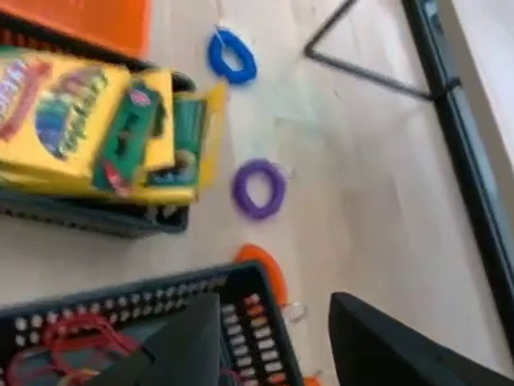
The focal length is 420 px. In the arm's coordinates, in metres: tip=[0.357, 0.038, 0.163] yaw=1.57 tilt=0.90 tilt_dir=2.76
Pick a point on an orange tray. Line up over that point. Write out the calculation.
Orange tray: at (106, 21)
Spot straight below the gripper: (127, 382)
Gap right in the picture ≈ -0.052 m
Gap up in the picture ≈ 0.261 m
Picture right, in the arm's axes = (cos(yaw), sin(yaw)) = (cos(1.57), sin(1.57)) = (0.001, 1.000)
Picture up, in the arm's axes = (-sin(yaw), cos(yaw)) = (-1.000, 0.001)
Move = gap right × picture right + gap up × picture up = -0.052 × (0.001, 1.000) + 0.261 × (-1.000, 0.001) = (-0.261, -0.052) m
Target = tip + move = (0.357, 0.038) + (-0.261, -0.052) = (0.096, -0.014) m
Length of the move = √((-0.261)² + (-0.052)²) = 0.266 m
Lined up already (within 0.02 m)? 0.266 ≥ 0.02, so no
